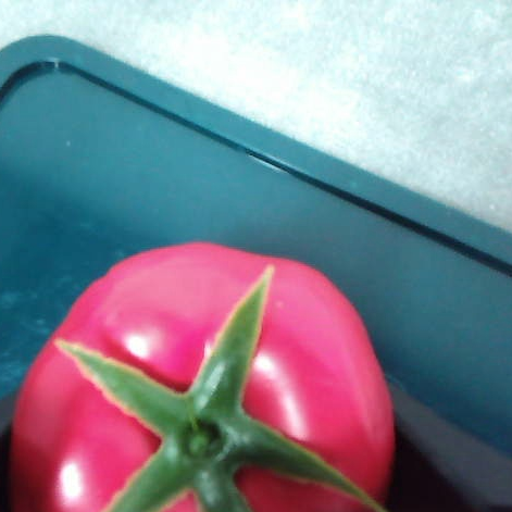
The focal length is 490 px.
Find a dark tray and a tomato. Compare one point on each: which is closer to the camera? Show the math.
Dark tray: at (71, 163), depth ≈ 16.9 cm
Tomato: at (158, 315), depth ≈ 7.7 cm
Comparison: 7.7 < 16.9
Answer: tomato
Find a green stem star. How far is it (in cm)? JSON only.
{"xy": [211, 439], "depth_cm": 6.7}
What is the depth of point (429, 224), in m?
0.151
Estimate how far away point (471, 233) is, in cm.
14.9
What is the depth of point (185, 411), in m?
0.068
